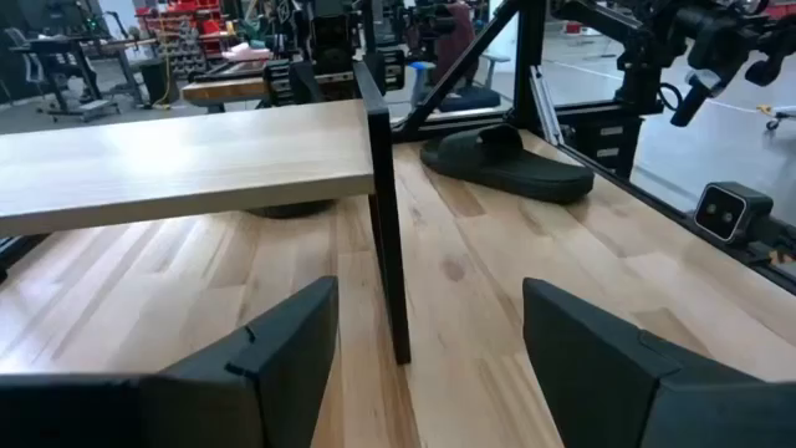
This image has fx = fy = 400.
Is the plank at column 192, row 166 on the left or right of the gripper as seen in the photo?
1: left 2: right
1: left
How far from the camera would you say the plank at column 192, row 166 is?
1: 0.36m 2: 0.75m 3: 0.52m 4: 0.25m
4: 0.25m
